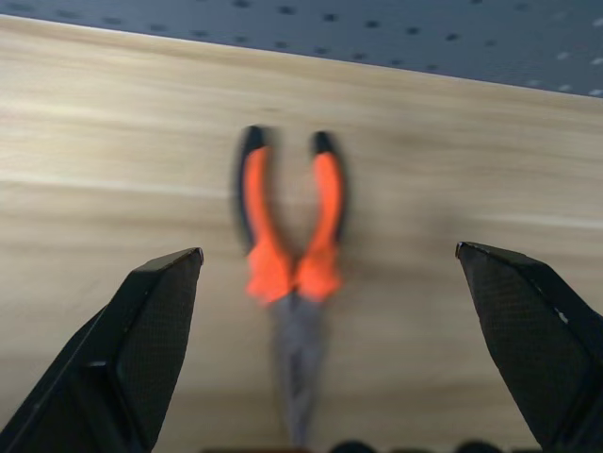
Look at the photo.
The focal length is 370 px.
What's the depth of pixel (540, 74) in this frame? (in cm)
roughly 24.8 cm
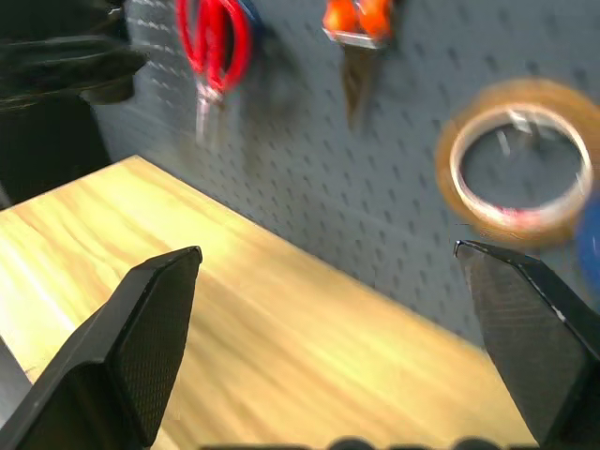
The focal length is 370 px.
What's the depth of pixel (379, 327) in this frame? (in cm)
roughly 36.3 cm
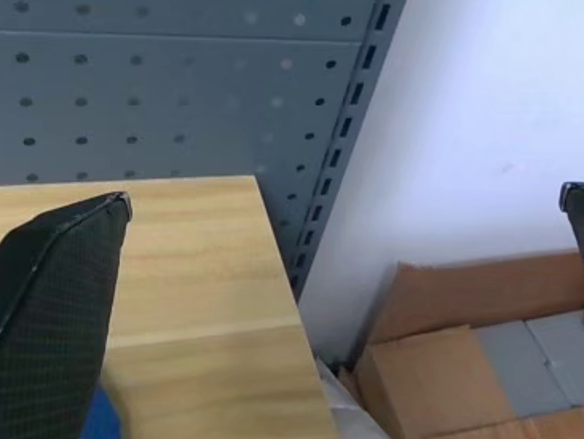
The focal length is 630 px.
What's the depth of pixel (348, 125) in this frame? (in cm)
roughly 37.2 cm
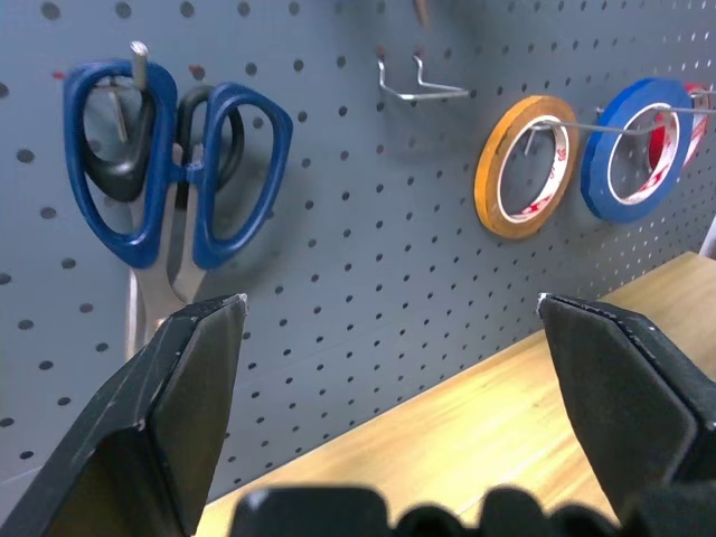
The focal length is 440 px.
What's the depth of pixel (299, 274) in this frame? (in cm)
roughly 26.5 cm
